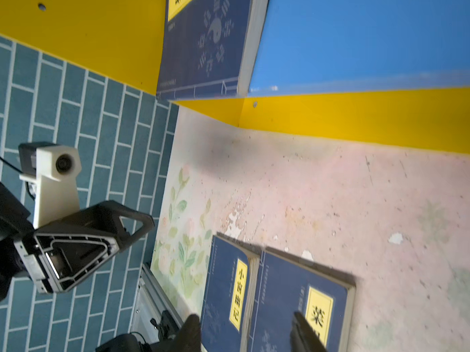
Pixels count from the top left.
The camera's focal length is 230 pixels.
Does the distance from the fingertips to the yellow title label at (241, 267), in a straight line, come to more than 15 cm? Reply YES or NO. YES
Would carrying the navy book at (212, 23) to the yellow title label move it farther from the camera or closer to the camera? Farther
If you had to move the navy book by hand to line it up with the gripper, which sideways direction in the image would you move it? Right
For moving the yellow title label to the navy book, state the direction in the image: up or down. Up
